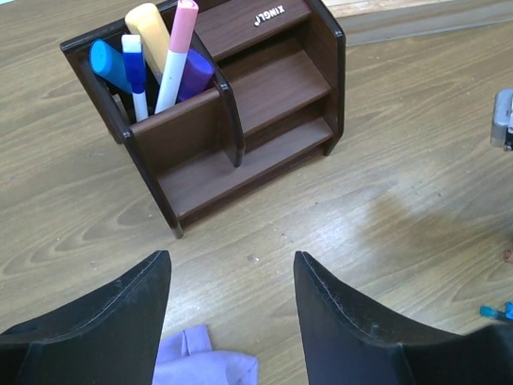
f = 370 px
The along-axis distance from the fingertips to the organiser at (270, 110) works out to 0.18 meters.
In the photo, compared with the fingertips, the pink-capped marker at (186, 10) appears higher.
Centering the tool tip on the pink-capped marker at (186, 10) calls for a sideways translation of 0.03 meters to the left.
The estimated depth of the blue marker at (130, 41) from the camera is 0.24 meters.
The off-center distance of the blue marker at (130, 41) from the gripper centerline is 0.07 meters to the left.
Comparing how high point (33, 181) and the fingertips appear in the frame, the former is higher.
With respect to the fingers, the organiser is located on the right.
